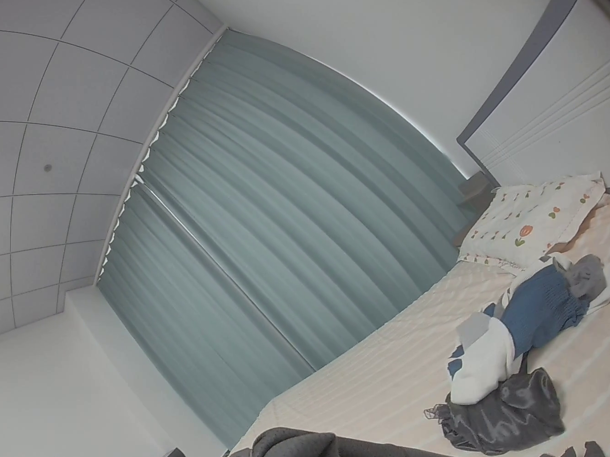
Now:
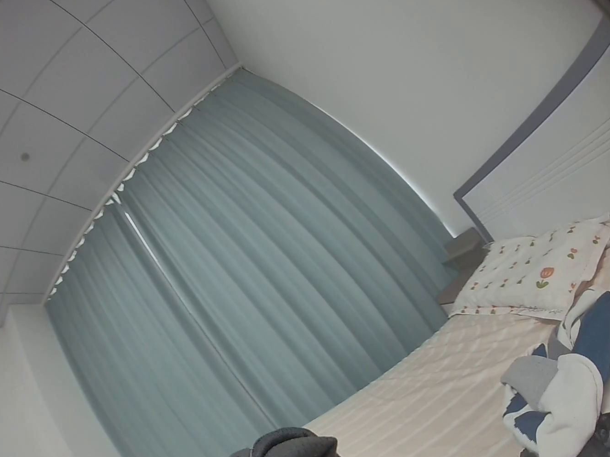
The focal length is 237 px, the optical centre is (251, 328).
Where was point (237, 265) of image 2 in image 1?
[261, 226]
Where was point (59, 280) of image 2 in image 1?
[105, 261]
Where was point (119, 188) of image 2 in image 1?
[140, 169]
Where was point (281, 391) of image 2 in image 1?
[312, 333]
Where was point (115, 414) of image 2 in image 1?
[175, 367]
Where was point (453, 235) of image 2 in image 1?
[466, 176]
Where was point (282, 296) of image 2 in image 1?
[304, 249]
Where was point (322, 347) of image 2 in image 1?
[344, 292]
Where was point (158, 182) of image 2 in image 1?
[173, 157]
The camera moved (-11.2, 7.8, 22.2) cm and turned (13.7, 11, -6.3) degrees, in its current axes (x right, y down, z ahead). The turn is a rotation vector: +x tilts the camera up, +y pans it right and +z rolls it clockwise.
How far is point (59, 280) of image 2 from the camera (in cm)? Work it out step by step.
Match in image 1: (105, 261)
Lens distortion: too large to triangulate
Estimated depth ≈ 223.8 cm
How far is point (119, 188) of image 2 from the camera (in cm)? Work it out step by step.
Match in image 1: (140, 169)
Lens distortion: too large to triangulate
Estimated depth ≈ 189.3 cm
